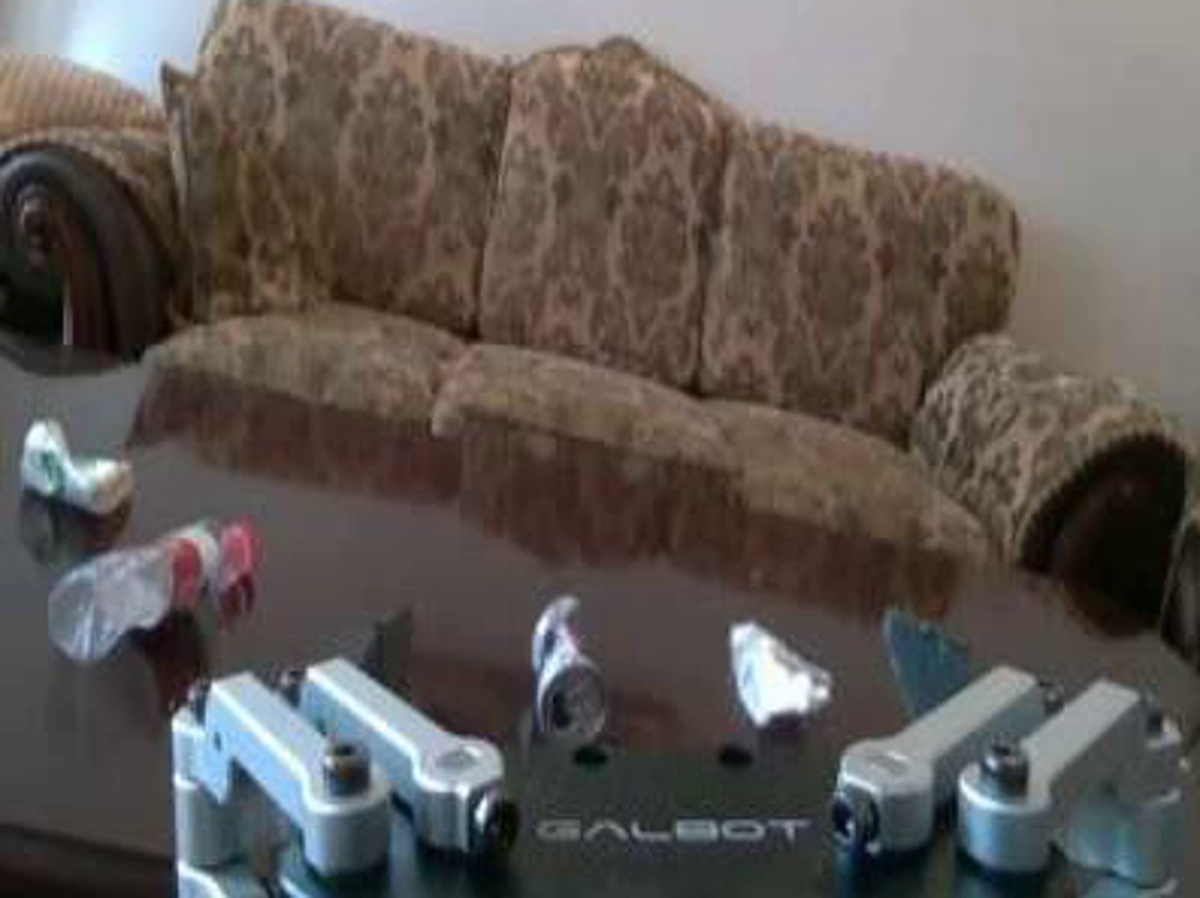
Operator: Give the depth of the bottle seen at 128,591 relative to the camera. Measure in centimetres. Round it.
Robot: Approximately 74 cm.
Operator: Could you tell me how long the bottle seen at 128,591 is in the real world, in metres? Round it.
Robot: It's 0.19 m long.
